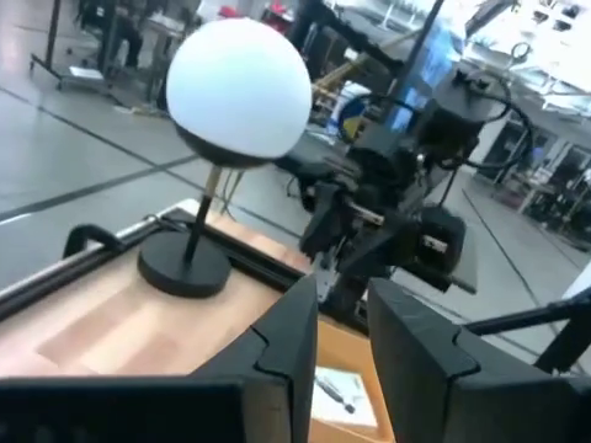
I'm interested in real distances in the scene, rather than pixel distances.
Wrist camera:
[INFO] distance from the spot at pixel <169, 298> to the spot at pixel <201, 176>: 2787 mm
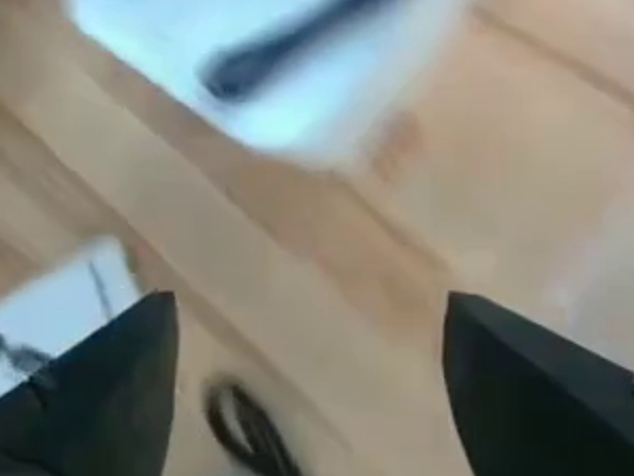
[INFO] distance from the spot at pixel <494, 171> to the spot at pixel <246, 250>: 121 mm
